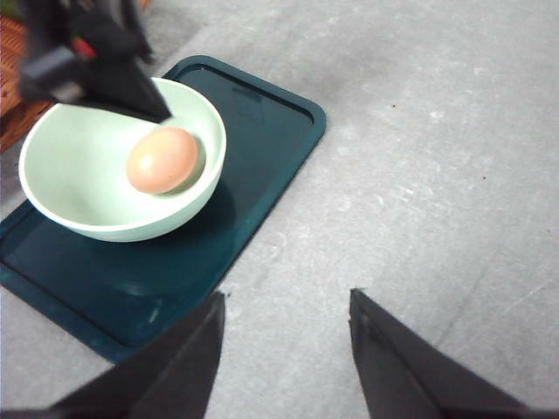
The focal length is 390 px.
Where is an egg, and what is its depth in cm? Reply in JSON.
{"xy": [163, 157], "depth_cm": 29.4}
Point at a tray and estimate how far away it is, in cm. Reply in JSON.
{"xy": [115, 294], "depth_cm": 27.6}
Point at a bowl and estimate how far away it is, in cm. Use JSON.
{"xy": [76, 148], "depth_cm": 30.0}
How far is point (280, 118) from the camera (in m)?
0.367
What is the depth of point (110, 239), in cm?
25.4
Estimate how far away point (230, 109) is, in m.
0.370
